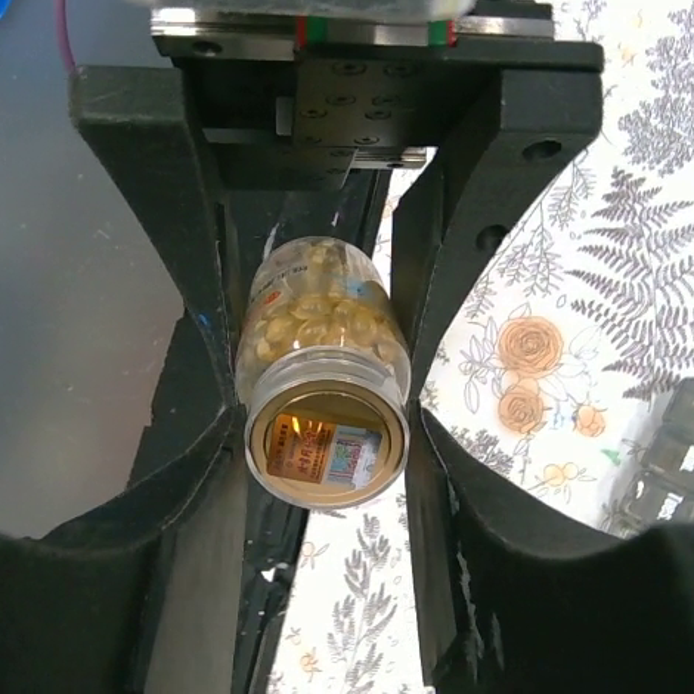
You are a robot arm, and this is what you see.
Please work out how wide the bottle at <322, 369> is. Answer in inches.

1.9 in

